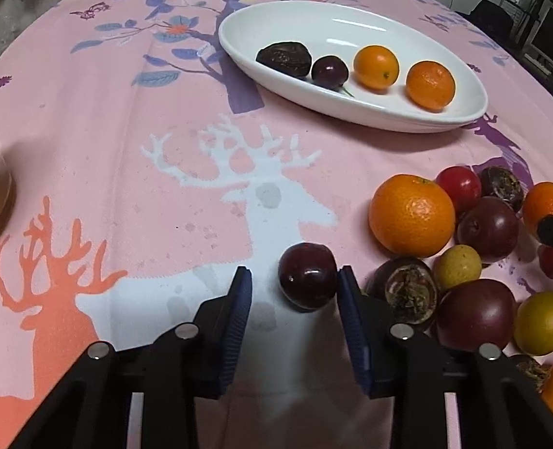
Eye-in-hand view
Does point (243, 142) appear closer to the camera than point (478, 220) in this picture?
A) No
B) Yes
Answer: A) No
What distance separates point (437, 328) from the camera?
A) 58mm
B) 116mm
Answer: B) 116mm
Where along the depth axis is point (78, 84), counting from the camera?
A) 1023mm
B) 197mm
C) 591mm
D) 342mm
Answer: B) 197mm
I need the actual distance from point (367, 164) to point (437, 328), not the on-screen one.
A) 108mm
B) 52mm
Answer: A) 108mm
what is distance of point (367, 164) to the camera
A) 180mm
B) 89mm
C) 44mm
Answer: A) 180mm
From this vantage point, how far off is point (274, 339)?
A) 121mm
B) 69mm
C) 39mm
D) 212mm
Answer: A) 121mm
